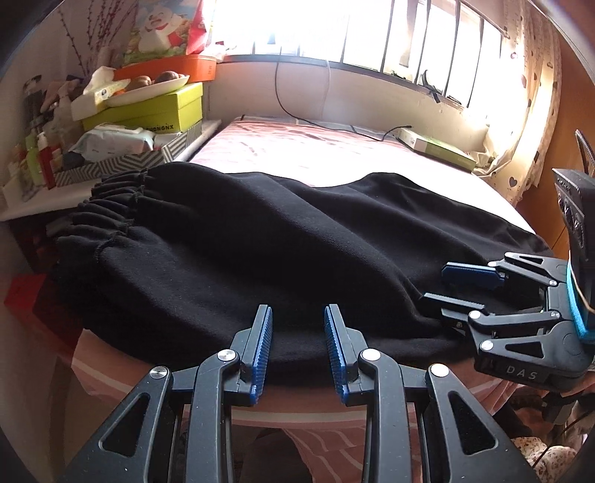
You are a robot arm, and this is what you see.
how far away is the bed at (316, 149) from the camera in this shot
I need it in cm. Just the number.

40.2

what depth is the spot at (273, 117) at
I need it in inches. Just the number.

24.1

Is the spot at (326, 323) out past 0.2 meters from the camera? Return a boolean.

False

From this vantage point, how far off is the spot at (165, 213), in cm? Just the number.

15.0

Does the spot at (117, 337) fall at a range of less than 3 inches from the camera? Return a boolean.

False

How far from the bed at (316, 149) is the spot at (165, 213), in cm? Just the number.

33.1

